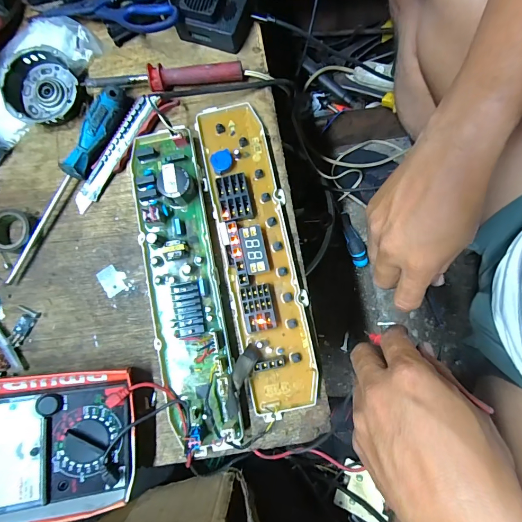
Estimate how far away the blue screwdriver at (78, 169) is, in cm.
39.3
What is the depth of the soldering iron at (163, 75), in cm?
39.6
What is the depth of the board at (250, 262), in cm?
37.7
